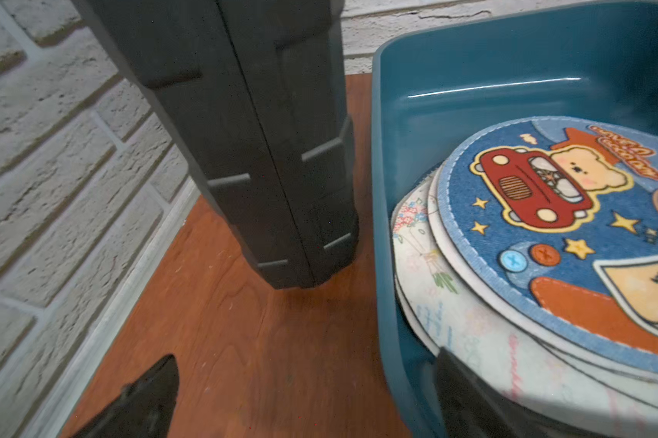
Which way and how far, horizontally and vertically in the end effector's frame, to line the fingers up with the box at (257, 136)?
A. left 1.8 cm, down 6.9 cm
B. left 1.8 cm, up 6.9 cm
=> B
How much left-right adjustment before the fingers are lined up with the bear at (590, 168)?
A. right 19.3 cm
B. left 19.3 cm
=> A
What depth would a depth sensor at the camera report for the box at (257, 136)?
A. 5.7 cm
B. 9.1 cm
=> B
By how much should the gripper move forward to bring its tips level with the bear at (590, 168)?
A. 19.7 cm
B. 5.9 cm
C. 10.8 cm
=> C
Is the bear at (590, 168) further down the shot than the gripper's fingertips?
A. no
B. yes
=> A
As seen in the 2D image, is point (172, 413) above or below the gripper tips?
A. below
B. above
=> A
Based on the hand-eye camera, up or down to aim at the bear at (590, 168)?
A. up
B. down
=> A
